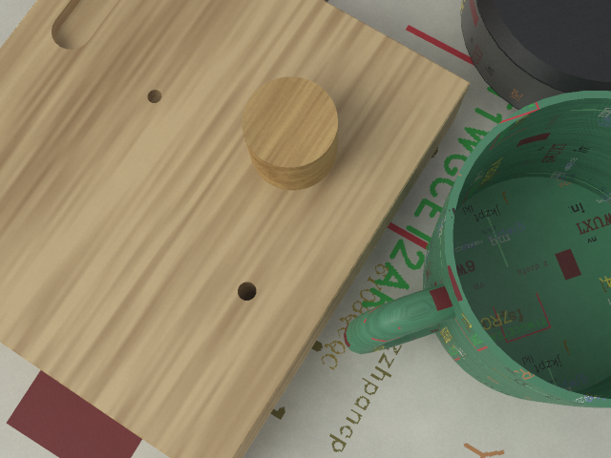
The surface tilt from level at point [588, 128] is 88°.
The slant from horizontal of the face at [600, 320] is 0°.
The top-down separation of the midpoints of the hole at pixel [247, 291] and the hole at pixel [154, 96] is 7.0 centimeters.
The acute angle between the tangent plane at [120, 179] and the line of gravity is 90°.
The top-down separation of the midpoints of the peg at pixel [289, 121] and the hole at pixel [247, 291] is 4.7 centimeters.
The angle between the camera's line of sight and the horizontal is 77°.
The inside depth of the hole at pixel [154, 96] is 0.5 centimeters.
